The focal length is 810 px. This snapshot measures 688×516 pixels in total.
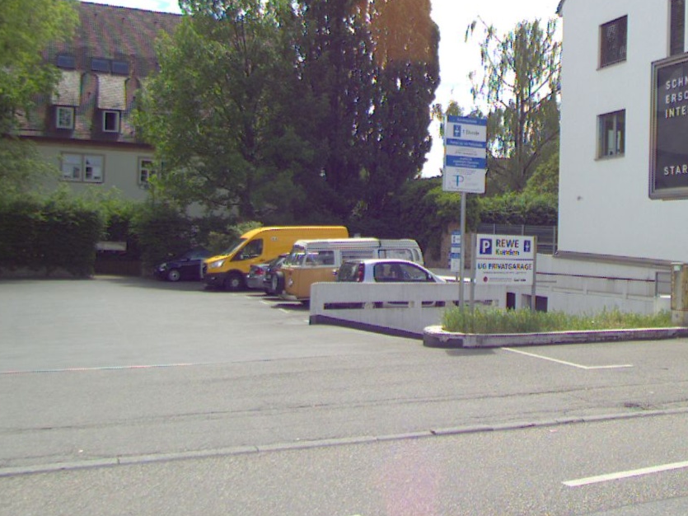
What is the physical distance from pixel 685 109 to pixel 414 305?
818 cm

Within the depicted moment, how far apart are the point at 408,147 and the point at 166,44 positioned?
46.7 feet

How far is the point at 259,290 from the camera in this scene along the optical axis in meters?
26.9

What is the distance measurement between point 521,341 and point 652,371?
2787 mm

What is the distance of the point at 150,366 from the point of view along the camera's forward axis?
9978 mm

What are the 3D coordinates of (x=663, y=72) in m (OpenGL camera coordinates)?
(6.62, 3.69, -16.08)

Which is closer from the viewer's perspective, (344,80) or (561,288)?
(561,288)

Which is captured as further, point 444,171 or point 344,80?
point 344,80

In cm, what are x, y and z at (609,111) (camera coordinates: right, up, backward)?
(957, 505, -2824)

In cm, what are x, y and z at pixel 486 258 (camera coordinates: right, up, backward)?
(238, -1, -1323)

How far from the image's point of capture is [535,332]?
12786 mm

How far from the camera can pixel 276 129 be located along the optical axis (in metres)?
49.2

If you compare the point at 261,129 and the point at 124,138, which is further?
the point at 124,138

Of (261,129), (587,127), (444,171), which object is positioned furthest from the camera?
(261,129)

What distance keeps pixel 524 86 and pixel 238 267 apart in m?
36.2

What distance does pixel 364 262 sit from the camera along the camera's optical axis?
21.2 m

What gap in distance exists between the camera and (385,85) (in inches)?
1738

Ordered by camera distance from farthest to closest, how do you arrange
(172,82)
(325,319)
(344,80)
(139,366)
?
(344,80) → (172,82) → (325,319) → (139,366)

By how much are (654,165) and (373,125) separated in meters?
28.5

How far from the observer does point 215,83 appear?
4366cm

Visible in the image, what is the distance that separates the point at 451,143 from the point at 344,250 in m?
10.9

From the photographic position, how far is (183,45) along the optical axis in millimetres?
39090

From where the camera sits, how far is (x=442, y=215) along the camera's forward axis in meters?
39.4
